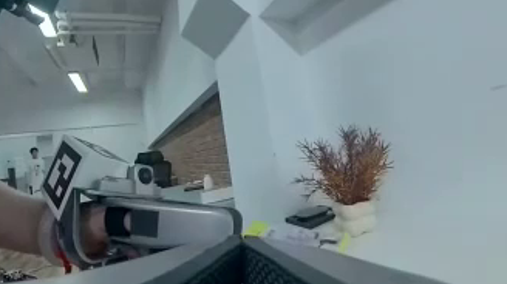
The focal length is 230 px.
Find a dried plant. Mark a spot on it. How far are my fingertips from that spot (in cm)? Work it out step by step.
Where the fingertips would meet: at (228, 238), depth ≈ 10.7 cm
Dried plant: at (348, 172), depth ≈ 50.5 cm
Forward = object depth − fingertip depth = 50.5 − 10.7 = 39.8 cm
Right of the fingertips ≈ 24.9 cm
Down from the fingertips ≈ 4.7 cm
Distance = √(forward² + right² + down²) = √(39.8² + 24.9² + 4.7²) = 47.2 cm
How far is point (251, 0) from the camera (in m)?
0.83
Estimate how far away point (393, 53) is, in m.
0.56
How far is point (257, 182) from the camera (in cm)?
88.8
